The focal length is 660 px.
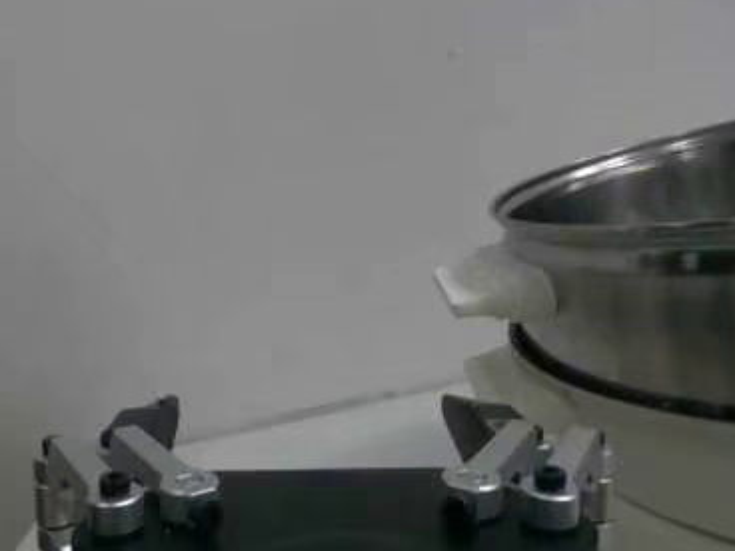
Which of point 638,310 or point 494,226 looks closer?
point 638,310

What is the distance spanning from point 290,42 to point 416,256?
0.245 m

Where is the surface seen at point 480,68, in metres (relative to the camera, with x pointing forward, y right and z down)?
(0.643, 0.106, -0.198)

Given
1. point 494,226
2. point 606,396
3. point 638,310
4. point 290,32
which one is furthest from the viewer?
point 494,226

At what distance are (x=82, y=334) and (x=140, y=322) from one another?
66 mm

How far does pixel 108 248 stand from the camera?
0.655m

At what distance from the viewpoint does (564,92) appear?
0.653 metres

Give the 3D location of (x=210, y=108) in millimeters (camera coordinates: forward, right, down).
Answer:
(634, -157, -166)

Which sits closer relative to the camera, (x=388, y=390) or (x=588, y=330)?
(x=588, y=330)

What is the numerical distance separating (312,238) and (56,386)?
324 millimetres

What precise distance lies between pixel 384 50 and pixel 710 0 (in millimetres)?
301

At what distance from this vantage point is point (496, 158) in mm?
662

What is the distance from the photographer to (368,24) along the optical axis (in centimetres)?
62.8

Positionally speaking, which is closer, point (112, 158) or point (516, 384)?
point (516, 384)

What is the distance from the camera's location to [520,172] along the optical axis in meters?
0.667

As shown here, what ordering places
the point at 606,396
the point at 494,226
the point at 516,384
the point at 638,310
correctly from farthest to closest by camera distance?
the point at 494,226 > the point at 516,384 > the point at 606,396 > the point at 638,310

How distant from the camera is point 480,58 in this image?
2.102ft

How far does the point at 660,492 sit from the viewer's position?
0.950ft

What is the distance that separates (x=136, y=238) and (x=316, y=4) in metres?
0.294

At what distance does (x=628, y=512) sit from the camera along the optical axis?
1.018 ft

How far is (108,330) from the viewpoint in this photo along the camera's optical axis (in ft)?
2.207

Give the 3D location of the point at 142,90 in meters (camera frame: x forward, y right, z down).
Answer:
(0.626, -0.225, -0.184)

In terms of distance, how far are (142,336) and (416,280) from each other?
0.293m
